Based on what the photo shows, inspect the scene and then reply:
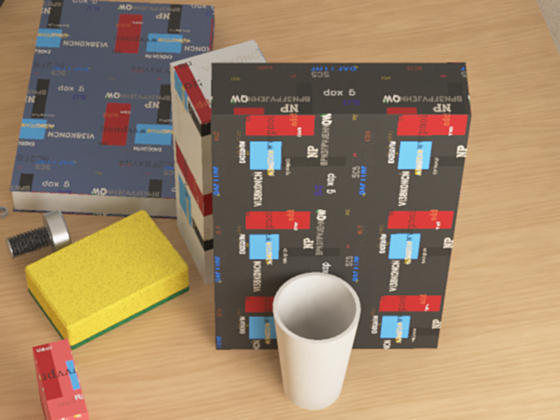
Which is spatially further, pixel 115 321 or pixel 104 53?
pixel 104 53

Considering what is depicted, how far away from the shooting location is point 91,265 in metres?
1.49

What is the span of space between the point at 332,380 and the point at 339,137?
0.23 meters

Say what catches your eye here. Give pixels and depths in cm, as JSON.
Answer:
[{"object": "sponge", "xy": [107, 279], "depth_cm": 147.8}, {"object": "book", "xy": [104, 107], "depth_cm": 160.1}]

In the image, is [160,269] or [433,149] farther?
[160,269]

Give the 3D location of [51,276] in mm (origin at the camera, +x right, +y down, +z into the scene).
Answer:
(-186, 55, 1478)

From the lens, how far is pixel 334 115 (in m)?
1.25

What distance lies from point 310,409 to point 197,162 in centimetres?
21.6

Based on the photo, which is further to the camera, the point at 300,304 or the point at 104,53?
the point at 104,53

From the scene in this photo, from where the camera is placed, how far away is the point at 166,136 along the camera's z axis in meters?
1.58

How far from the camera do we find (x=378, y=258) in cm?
138.2

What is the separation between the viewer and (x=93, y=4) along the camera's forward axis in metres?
1.68

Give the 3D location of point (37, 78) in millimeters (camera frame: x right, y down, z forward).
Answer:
(-217, -118, 1621)

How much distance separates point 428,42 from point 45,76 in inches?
14.10

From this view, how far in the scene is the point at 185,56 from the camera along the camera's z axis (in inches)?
64.59

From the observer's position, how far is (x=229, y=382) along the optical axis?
1.46 meters

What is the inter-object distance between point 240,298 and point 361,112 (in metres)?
0.23

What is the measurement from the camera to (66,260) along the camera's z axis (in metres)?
1.49
